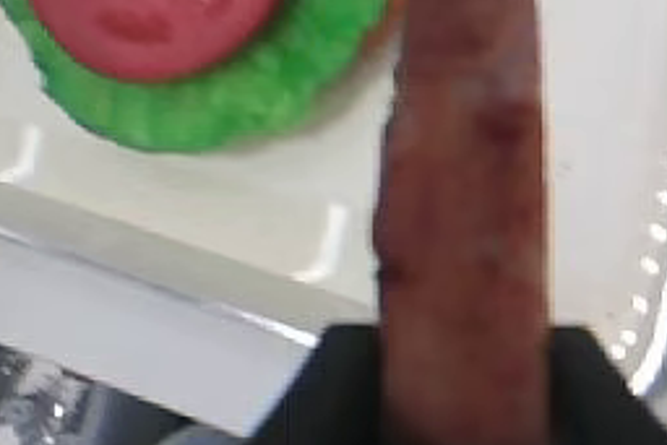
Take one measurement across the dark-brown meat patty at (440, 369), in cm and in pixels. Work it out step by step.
True span ≈ 1.3 cm
Opposite edges: (381, 369), (548, 369)
Span in pixels = 548 − 381 = 167 px
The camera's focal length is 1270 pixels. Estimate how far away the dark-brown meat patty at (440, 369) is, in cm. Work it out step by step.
Depth = focal length × true span / span in pixels = 1270 × 1.3 / 167 = 9.9 cm
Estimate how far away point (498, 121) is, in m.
0.104
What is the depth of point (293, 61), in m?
0.341
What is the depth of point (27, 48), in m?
0.390
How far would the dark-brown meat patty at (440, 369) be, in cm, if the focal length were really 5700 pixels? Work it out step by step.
Depth = focal length × true span / span in pixels = 5700 × 1.3 / 167 = 44.4 cm
